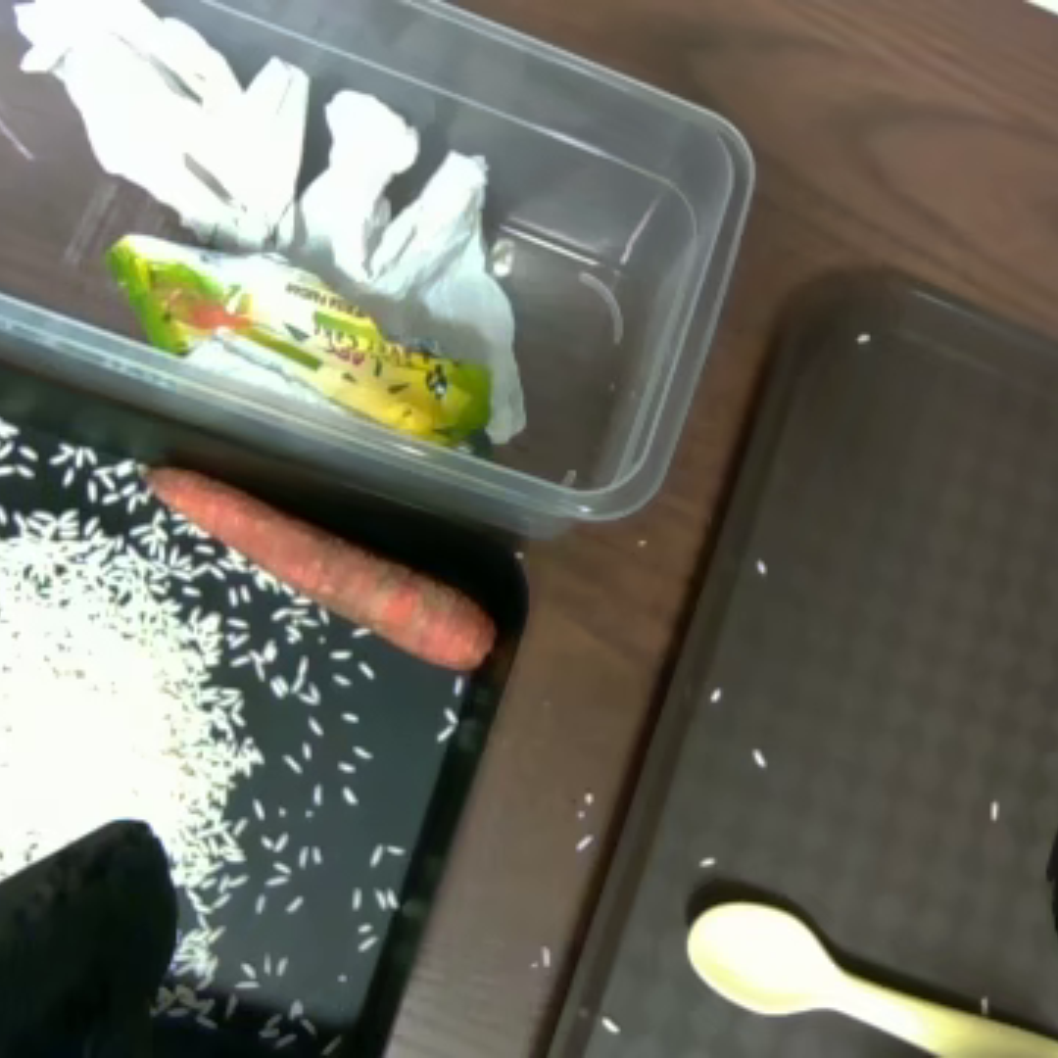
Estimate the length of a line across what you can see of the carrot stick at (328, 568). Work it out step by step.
Real span ≈ 13.0 cm
Opposite edges: (149, 479), (488, 649)
Span in pixels = √((488 − 149)² + (649 − 479)²) = 379 px
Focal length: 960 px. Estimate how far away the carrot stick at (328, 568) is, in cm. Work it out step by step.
Depth = focal length × real span / span in pixels = 960 × 13.0 / 379 = 32.9 cm
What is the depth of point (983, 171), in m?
0.419
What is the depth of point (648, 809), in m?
0.340
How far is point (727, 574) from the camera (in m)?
0.361
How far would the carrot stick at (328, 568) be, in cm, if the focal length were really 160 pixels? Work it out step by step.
Depth = focal length × real span / span in pixels = 160 × 13.0 / 379 = 5.5 cm
